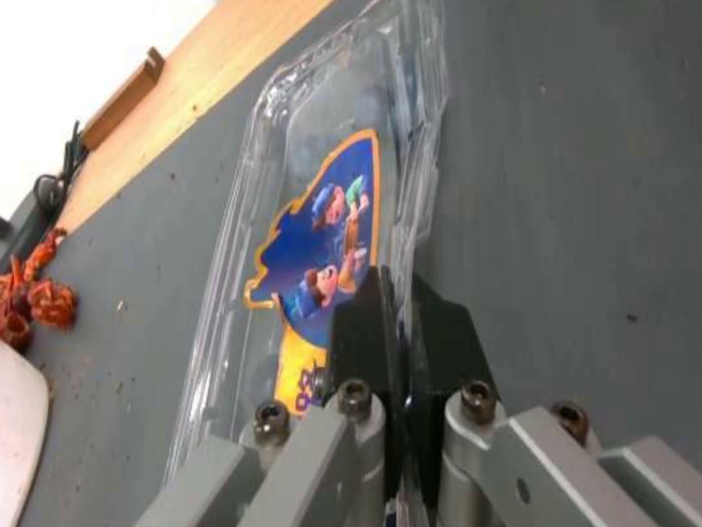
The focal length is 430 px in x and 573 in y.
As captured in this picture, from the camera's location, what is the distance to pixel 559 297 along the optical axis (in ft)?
0.40

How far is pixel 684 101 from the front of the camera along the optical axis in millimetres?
126

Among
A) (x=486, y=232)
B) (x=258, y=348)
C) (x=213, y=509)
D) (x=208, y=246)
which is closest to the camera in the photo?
(x=213, y=509)

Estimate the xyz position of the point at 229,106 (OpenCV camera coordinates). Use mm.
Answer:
(-102, -98, 353)

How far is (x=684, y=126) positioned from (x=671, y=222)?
0.03 meters

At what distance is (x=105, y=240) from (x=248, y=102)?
7.25 inches

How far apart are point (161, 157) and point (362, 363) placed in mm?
372

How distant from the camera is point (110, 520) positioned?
206 millimetres

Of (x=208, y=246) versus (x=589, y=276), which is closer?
(x=589, y=276)

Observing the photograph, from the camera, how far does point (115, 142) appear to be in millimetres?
553

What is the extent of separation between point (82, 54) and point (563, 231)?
62.7 centimetres

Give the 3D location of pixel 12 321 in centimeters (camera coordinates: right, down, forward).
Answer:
(-32.1, 4.1, 39.5)

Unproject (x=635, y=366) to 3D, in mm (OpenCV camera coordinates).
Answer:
(72, 20, 104)

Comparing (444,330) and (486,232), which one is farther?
(486,232)

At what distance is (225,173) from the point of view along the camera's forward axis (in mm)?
299

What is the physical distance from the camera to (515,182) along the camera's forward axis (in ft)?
0.49

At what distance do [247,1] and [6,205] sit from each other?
625mm

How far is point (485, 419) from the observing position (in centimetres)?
8.4

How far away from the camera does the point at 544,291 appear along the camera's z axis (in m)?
0.13

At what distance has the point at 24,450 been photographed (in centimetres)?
27.2

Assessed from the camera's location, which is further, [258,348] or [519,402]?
[258,348]

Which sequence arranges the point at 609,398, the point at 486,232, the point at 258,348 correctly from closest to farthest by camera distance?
the point at 609,398, the point at 486,232, the point at 258,348

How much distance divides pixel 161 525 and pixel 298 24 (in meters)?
0.33
